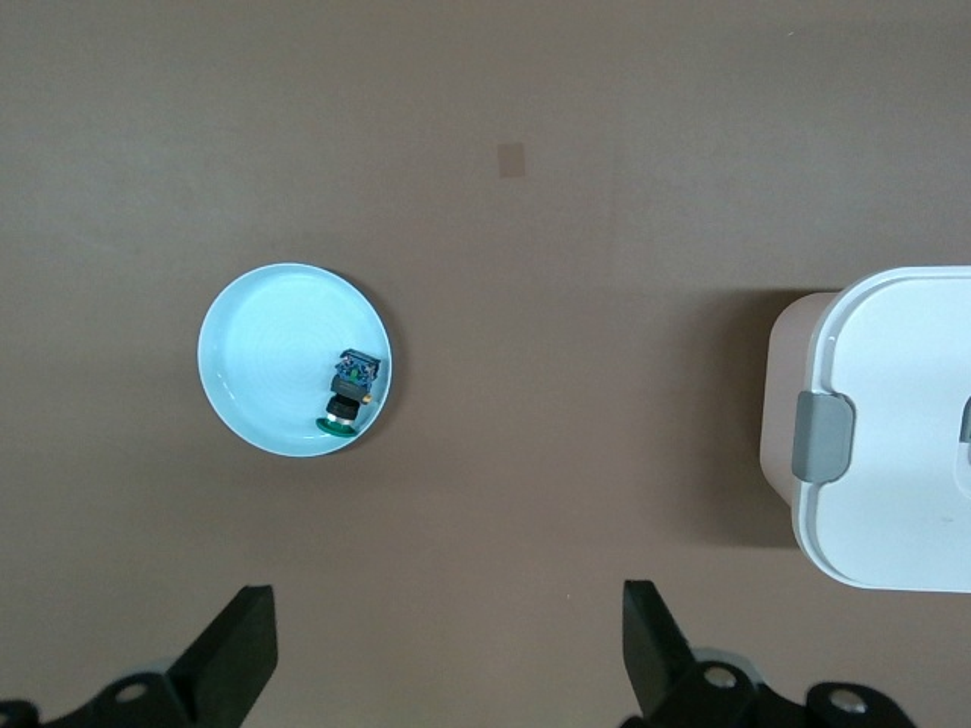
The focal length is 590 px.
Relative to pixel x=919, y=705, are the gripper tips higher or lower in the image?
higher

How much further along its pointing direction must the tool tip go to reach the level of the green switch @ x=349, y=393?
14.9 inches

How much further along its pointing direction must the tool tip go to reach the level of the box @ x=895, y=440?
9.6 inches

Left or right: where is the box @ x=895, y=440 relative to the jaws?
right

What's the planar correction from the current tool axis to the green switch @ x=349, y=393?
left by 4.7 inches / up by 0.3 inches

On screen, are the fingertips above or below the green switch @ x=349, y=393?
below

